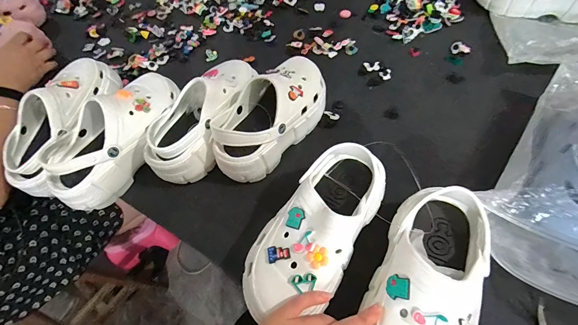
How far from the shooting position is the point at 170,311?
1104 millimetres

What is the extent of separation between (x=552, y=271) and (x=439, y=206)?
0.155 metres

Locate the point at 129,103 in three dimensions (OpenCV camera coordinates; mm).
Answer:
(-254, -95, 464)

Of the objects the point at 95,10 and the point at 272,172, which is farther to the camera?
the point at 95,10

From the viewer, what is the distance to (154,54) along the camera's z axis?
0.666 meters

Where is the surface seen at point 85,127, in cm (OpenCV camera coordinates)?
(-32.7, -5.6, 46.4)

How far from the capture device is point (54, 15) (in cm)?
81.7

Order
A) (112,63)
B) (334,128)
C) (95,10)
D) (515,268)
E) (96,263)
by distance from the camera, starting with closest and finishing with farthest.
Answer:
(515,268) → (334,128) → (112,63) → (95,10) → (96,263)

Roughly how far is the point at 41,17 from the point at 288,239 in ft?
3.129

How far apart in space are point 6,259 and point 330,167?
70.0 centimetres

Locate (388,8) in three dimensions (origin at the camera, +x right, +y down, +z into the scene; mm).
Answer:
(236, -367, 701)

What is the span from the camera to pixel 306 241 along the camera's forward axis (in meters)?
0.325

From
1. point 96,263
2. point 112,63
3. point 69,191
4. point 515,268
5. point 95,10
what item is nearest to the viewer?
point 515,268

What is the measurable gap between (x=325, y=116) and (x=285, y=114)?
0.376 feet

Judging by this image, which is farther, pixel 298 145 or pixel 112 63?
pixel 112 63

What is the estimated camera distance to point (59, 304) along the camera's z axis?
1.116 metres

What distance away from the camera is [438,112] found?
0.535 m

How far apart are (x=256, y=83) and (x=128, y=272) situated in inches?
40.31

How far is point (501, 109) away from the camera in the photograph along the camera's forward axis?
51.8 cm

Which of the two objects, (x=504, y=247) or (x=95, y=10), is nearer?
(x=504, y=247)

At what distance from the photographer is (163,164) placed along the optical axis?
419mm

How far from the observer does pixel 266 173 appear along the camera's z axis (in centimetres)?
47.2

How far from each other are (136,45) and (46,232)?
479 millimetres
